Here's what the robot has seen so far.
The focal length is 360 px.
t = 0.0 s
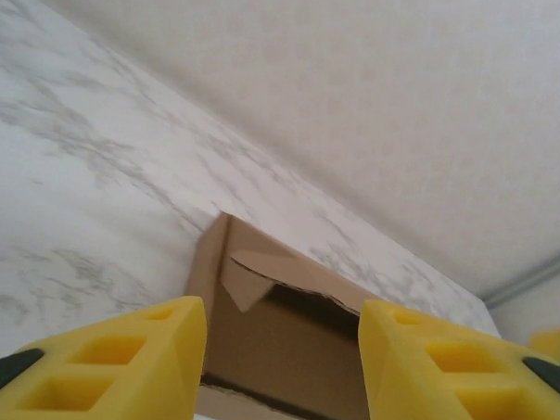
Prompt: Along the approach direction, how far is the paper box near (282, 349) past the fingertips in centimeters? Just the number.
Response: 16.5

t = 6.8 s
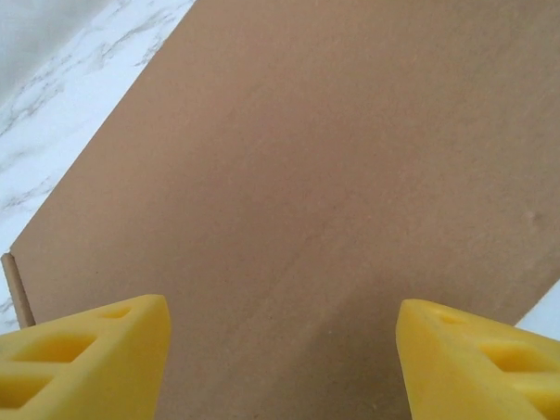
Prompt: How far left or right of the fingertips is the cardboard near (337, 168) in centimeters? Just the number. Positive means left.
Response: -1.9

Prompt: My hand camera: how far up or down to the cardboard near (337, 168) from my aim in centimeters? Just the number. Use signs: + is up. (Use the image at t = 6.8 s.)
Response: 1.7

